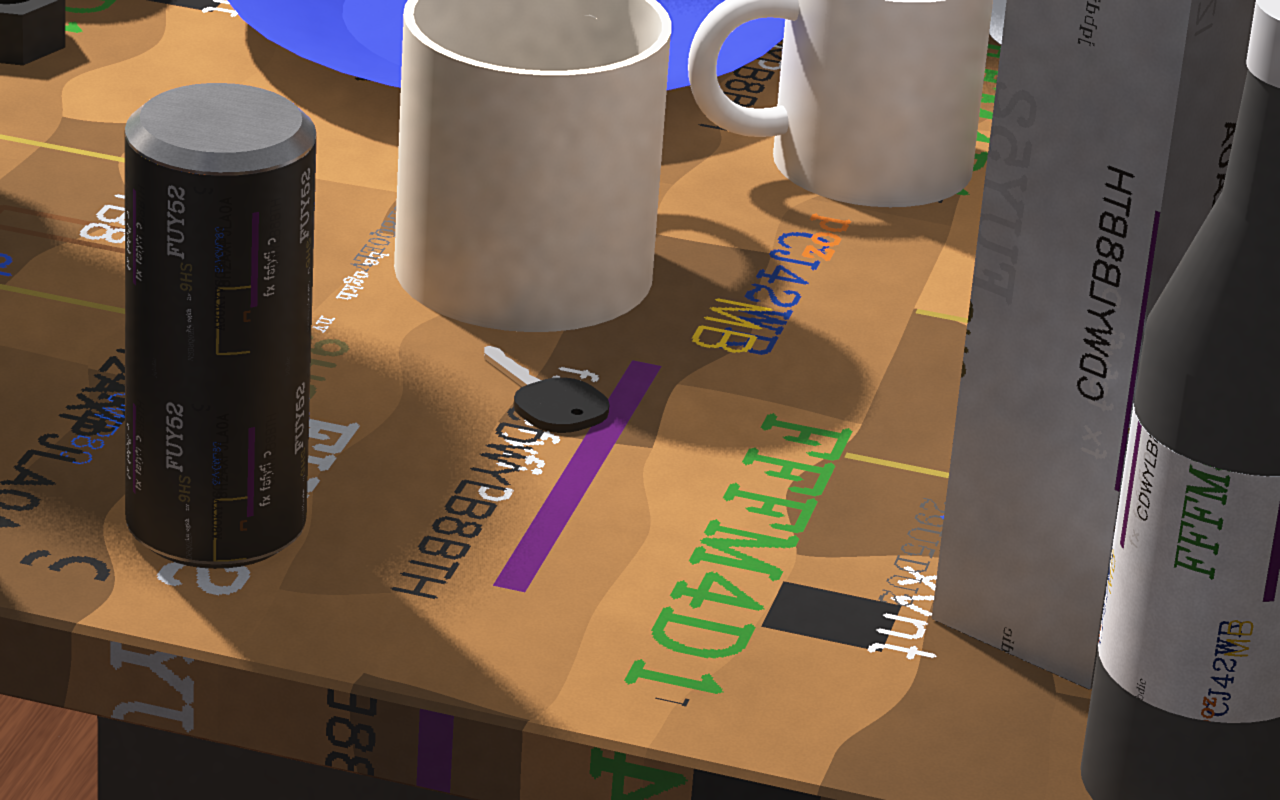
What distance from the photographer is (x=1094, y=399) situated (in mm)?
1048

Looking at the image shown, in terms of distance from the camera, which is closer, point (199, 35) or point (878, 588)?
point (878, 588)

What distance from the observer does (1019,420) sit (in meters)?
1.067

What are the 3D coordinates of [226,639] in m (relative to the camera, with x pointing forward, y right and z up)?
(1.082, -0.116, -0.067)

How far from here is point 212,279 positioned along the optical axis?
41.83 inches

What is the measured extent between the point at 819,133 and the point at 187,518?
0.334 meters

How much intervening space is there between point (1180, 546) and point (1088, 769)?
0.282ft

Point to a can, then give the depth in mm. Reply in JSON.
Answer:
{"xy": [218, 323], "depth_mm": 1069}

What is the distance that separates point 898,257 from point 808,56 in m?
0.079

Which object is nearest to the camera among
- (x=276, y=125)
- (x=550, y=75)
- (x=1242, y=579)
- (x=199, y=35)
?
(x=1242, y=579)

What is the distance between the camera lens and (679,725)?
1.059 m

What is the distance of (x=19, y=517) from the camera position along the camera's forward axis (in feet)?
3.711

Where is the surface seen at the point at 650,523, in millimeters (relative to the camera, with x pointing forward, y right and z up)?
(1152, 3, -37)

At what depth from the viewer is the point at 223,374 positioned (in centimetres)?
107.8

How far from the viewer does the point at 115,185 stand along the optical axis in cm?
132.4

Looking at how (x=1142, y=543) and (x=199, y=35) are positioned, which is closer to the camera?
(x=1142, y=543)

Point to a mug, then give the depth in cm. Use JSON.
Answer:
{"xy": [530, 158], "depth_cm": 122.0}

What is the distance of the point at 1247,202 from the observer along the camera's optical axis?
0.953m

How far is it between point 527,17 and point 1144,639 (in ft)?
1.249
